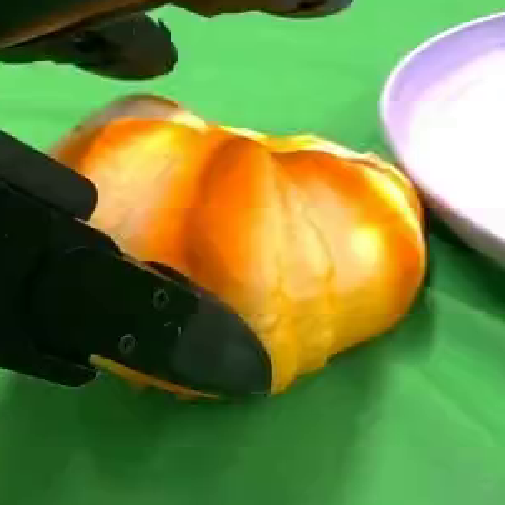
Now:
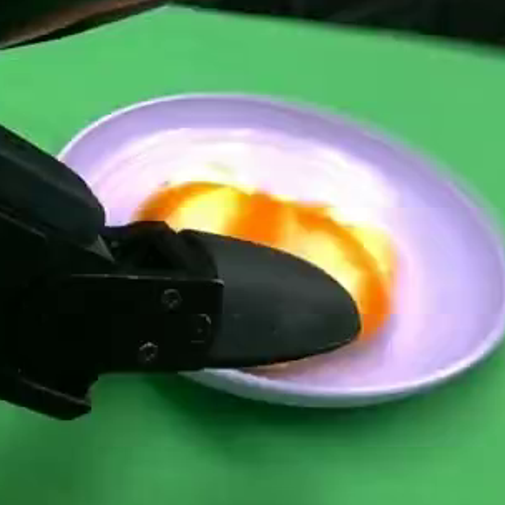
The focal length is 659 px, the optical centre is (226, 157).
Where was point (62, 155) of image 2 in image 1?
[393, 75]
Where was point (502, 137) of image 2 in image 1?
out of view
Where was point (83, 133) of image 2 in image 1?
[413, 53]
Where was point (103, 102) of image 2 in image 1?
[418, 39]
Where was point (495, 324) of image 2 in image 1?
out of view
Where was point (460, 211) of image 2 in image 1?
out of view
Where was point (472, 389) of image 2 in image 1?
out of view
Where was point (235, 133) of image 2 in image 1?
out of view
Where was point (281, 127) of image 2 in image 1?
out of view
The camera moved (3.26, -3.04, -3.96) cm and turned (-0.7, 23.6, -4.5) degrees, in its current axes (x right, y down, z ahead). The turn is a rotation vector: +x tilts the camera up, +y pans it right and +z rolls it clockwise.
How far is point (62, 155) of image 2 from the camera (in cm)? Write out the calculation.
Match in image 1: (393, 75)
Lens distortion: small
With the camera's turn undone = (393, 75) rotated by (0.7, -23.6, 4.5) degrees = (124, 71)
Disparity in y = 71 − 155 = -84 px
Pixels from centre = 71 − 157 = -86 px
Depth = (focal length × move down − pixels from centre × move ahead) / disparity = (659 × (-3.04) − (-86) × (-3.96)) / (-84) = (-2003.36 − 340.56) / (-84) = -2343.92 / (-84) = 27.9 cm
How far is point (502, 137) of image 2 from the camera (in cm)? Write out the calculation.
Match in image 1: out of view, so can't triangulate
Depth by eye ≈ 44.6 cm
